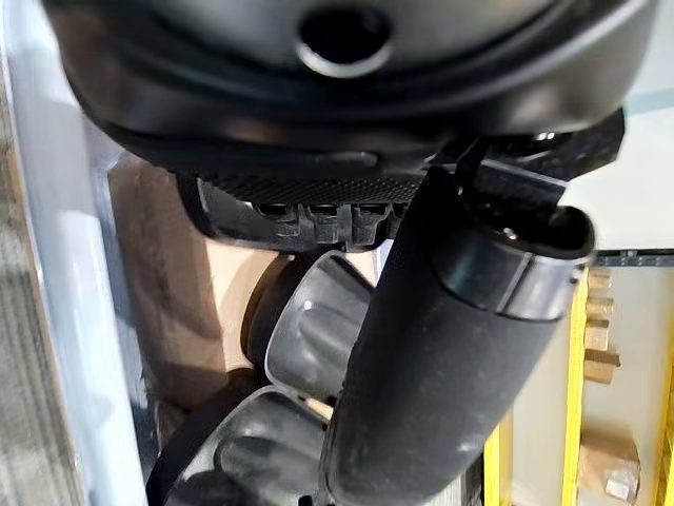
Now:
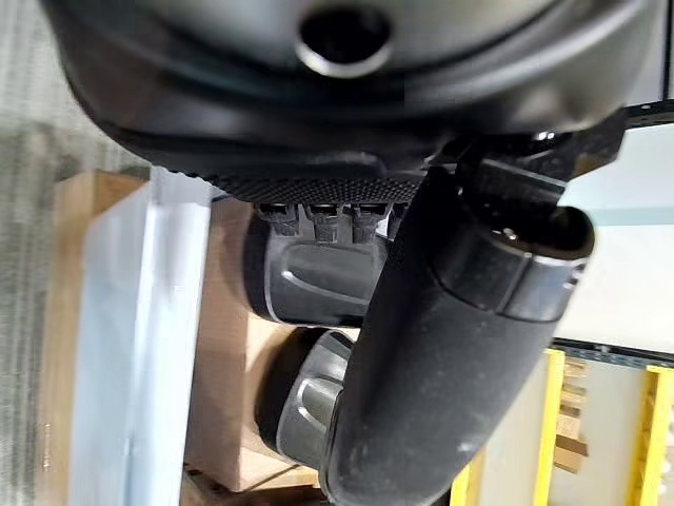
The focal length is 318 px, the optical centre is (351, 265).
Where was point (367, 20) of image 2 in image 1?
on the gripper
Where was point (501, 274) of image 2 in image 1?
on the gripper
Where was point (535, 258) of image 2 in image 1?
on the gripper
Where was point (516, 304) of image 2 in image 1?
on the gripper
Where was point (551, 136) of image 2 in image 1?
on the gripper
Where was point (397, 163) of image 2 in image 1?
on the gripper
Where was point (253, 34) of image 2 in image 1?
on the gripper
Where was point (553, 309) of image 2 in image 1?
on the gripper
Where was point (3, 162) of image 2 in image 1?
out of view
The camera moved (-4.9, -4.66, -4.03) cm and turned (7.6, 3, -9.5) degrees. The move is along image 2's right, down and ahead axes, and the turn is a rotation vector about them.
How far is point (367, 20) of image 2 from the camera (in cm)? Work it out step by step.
Match in image 1: it moves with the camera, so can't triangulate
Depth ≈ 4.5 cm
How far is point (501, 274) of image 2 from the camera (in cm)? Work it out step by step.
Match in image 1: it moves with the camera, so can't triangulate
Depth ≈ 6.6 cm
